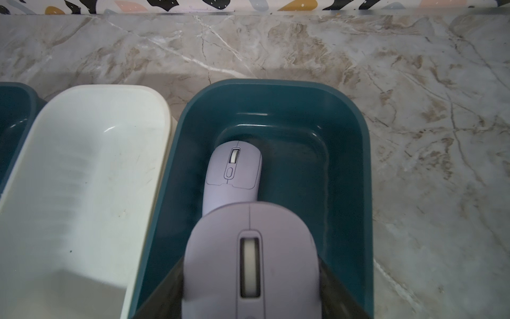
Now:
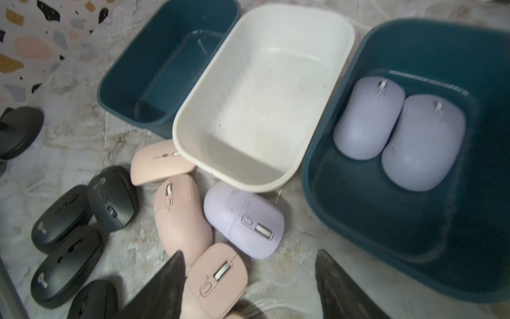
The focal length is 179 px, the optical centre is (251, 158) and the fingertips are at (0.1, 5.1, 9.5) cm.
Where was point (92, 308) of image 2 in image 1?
out of view
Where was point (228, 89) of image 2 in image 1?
[70, 199]
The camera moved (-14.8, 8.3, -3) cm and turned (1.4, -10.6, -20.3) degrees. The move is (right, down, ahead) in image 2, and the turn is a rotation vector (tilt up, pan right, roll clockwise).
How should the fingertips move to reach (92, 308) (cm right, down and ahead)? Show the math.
In image 1: out of view, so can't triangulate
Depth ≈ 20.7 cm
Right of the camera ≈ -18.5 cm
Down from the camera ≈ 16.2 cm
Offset = (right, down, depth) − fingertips = (-18.5, 16.2, 20.7) − (0.1, 5.1, 9.5) = (-18.6, 11.1, 11.2) cm
Between the fingers? no
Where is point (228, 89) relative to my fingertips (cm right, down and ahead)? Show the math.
In image 1: (70, 199)
Lens distortion: small
With the camera's turn undone = (70, 199) rotated by (-1.4, 10.6, 20.3) degrees = (123, 146)
Shift in x = 123 − 228 = -105 px
Pixels from centre = 123 − 251 = -128 px
Depth = (focal length × move right − pixels from centre × move ahead) / shift = (179 × (-14.8) − (-128) × (-3)) / (-105) = (-2649.2 − 384) / (-105) = -3033.2 / (-105) = 28.9 cm
Right of the camera ≈ -3.6 cm
Down from the camera ≈ -10.3 cm
Offset = (right, down, depth) − fingertips = (-3.6, -10.3, 28.9) − (0.1, 5.1, 9.5) = (-3.7, -15.4, 19.4) cm
Between the fingers? no
